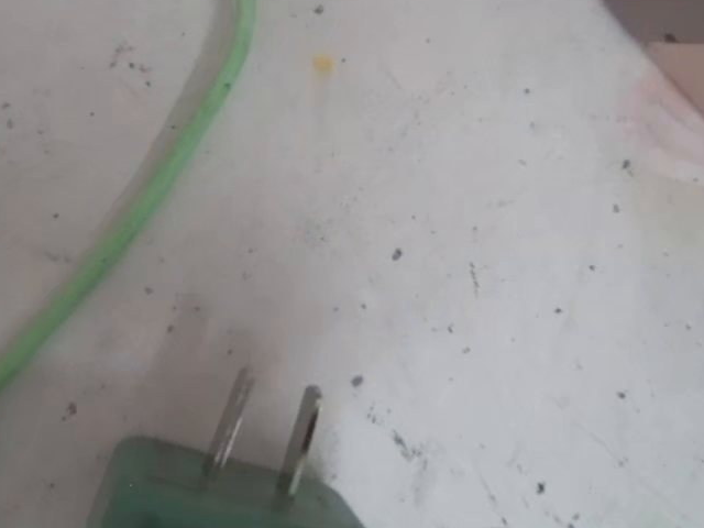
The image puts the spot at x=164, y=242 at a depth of 13 centimeters.
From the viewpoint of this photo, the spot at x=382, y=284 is 14 centimeters away.
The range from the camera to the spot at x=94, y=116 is 12 centimeters.
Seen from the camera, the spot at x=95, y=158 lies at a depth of 12 centimeters.
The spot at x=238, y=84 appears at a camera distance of 13 centimeters.
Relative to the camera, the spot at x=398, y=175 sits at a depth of 14 centimeters.
